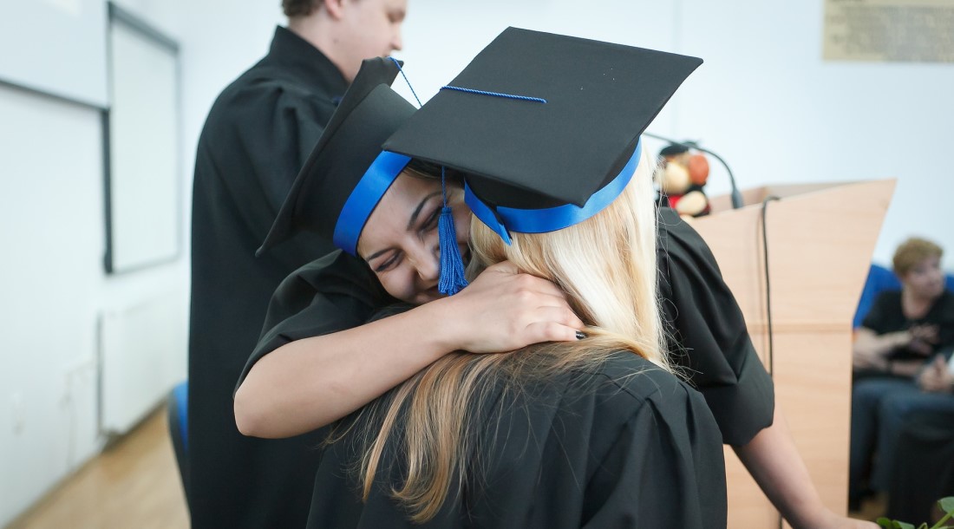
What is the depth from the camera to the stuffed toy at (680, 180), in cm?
173.1
